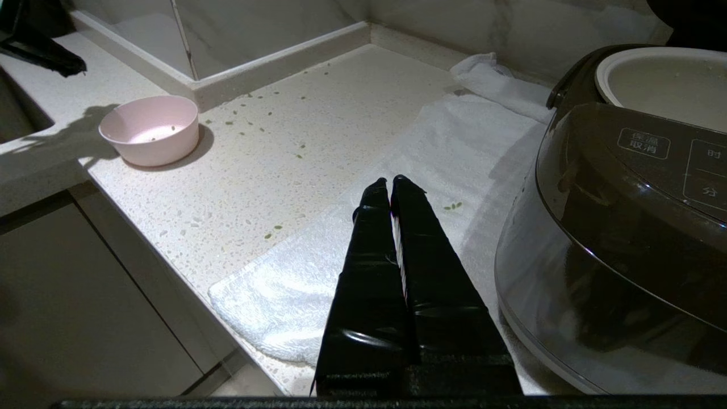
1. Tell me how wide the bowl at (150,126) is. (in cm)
11.7 cm
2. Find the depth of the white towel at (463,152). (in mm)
510 mm
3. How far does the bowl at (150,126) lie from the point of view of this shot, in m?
0.543 m
